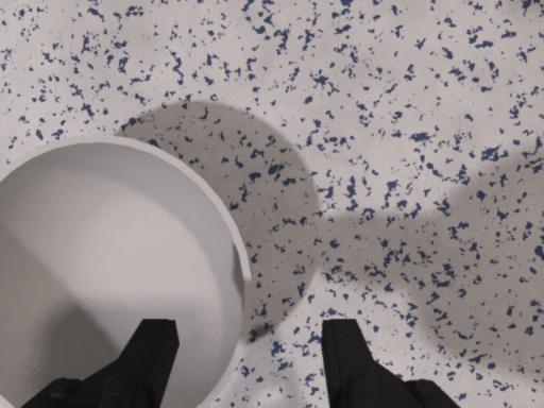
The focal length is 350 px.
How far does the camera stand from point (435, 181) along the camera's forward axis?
173 mm

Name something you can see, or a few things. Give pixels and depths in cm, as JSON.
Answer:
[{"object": "bowl", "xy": [117, 267], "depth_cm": 18.4}]

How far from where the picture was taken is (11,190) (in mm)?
144

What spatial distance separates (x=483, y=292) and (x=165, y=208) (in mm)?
166

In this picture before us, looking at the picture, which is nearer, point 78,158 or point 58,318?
point 78,158

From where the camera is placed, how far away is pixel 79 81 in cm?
18.7

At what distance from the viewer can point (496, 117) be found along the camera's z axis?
0.556 feet

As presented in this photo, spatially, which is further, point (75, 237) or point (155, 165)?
point (75, 237)

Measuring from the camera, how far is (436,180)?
0.567 feet

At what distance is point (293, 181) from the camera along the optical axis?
17.9cm

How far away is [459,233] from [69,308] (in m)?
0.200

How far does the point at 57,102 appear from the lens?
189mm

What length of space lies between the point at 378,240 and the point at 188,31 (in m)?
0.147

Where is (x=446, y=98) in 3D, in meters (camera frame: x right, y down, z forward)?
(0.086, -0.052, 0.171)

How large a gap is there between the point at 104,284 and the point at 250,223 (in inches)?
3.31

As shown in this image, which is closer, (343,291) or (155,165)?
(155,165)

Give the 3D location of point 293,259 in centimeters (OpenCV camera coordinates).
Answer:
(1.1, 2.9, 18.0)

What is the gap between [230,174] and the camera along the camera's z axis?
0.596 feet
